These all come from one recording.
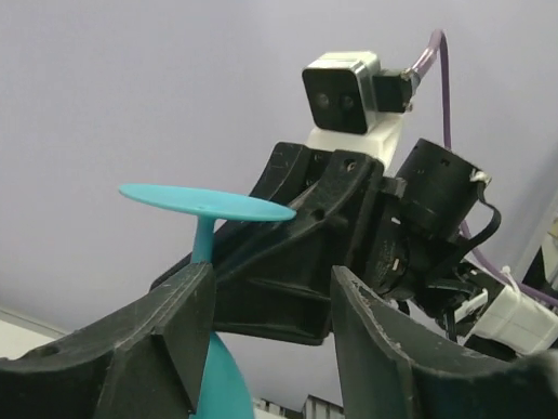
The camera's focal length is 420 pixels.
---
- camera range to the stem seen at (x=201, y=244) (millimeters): 174
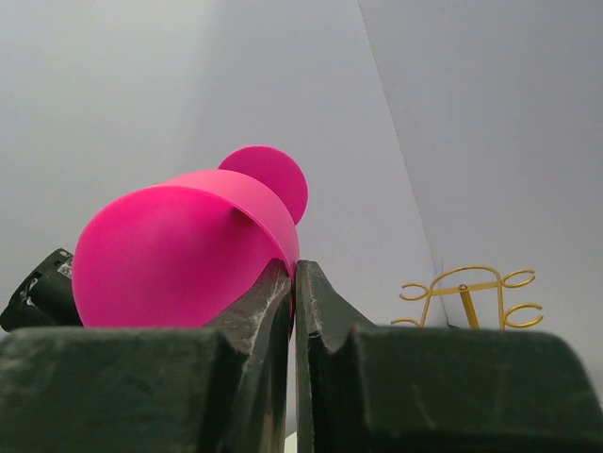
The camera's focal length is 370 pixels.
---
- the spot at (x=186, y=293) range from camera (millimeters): 174
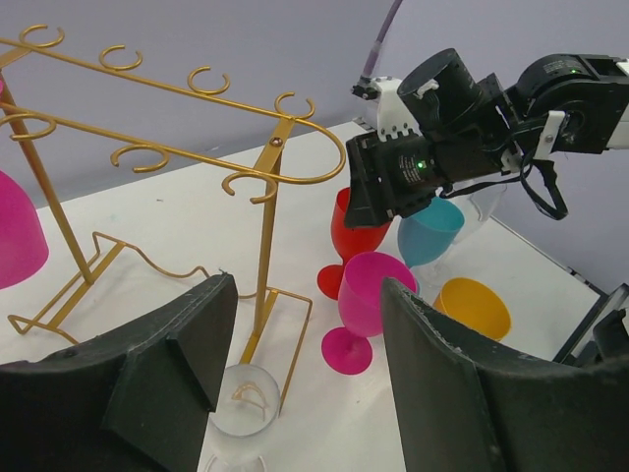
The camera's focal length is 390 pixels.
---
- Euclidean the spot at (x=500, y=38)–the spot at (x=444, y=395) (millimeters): 890
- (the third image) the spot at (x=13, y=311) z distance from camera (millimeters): 499
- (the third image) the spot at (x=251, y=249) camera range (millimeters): 650
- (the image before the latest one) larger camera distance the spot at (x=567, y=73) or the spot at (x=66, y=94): spot at (x=66, y=94)
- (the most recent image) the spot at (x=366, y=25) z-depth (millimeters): 884
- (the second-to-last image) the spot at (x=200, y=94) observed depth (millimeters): 642
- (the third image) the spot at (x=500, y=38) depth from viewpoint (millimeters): 767
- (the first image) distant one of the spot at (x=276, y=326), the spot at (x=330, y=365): spot at (x=330, y=365)
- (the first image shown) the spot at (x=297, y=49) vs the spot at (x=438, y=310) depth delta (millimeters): 397
